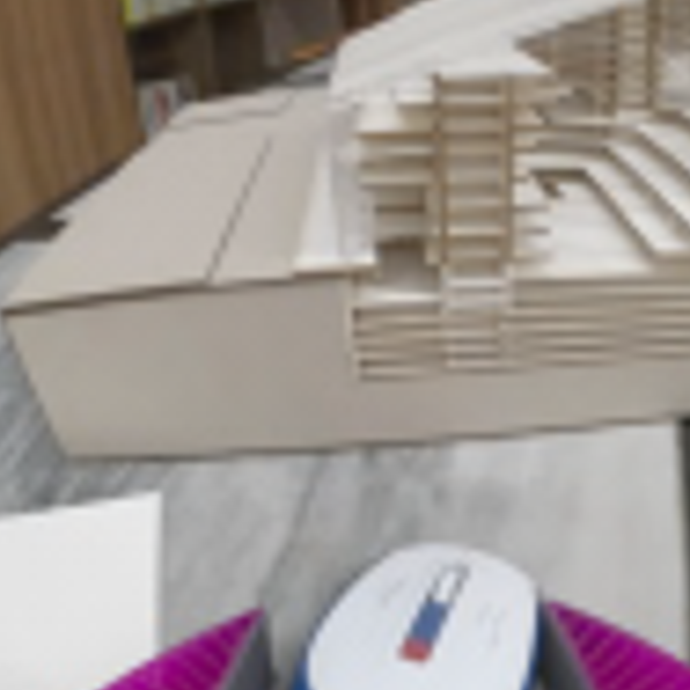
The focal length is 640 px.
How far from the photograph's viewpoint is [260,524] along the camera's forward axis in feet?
0.823

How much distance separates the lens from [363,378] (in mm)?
259

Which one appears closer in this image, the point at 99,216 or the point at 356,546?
the point at 356,546

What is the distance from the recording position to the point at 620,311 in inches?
9.42

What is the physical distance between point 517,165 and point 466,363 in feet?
0.274

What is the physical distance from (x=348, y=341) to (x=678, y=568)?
0.507 feet

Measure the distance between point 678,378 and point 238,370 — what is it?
0.190 m

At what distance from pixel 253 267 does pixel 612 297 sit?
0.140 m

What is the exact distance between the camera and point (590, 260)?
0.785ft

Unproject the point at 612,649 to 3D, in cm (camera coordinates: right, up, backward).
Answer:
(5.9, -6.8, -12.4)

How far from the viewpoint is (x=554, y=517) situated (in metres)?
0.236

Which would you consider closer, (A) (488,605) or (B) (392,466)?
(A) (488,605)

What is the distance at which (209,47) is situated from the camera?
7.002 feet

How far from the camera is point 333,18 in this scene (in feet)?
10.170

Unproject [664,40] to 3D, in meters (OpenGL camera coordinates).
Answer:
(0.159, 0.157, -0.271)

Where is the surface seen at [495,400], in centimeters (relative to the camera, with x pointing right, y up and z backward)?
(6.3, -2.3, -26.4)

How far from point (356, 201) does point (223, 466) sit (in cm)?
12.9

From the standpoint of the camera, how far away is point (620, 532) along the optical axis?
0.224 metres

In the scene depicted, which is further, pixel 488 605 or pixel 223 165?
pixel 223 165

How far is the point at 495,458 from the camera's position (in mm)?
267

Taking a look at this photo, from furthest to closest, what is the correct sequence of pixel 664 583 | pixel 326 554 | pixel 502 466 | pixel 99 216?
pixel 99 216
pixel 502 466
pixel 326 554
pixel 664 583

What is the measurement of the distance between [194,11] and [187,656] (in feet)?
7.586

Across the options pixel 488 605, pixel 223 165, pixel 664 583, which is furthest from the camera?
pixel 223 165
